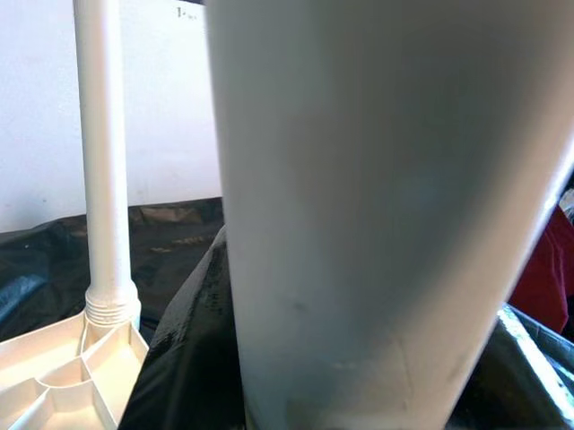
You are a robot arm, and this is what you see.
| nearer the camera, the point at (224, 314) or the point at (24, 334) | the point at (224, 314) |
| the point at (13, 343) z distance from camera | 36.1 centimetres |
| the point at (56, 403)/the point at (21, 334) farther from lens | the point at (21, 334) |
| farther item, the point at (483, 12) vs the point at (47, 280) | the point at (47, 280) |
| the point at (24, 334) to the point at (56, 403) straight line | 8.9 centimetres |
